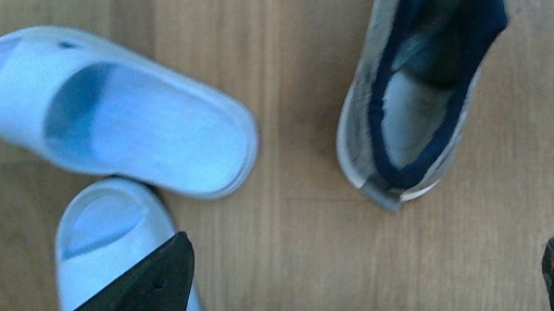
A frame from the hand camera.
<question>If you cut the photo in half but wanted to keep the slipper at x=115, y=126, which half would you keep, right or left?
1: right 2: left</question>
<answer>2</answer>
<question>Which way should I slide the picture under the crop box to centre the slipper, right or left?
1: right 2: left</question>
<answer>1</answer>
